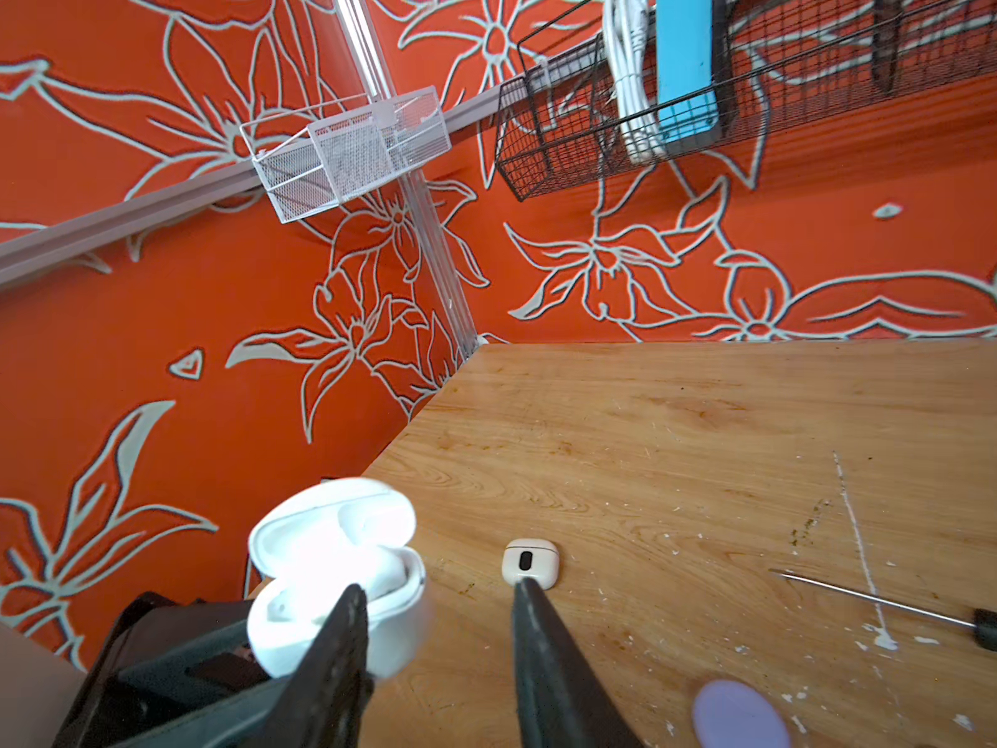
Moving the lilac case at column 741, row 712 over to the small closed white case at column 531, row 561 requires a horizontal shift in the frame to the left.
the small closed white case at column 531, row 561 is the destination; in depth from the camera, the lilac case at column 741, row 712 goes farther
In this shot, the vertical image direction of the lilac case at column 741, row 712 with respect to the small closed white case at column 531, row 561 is down.
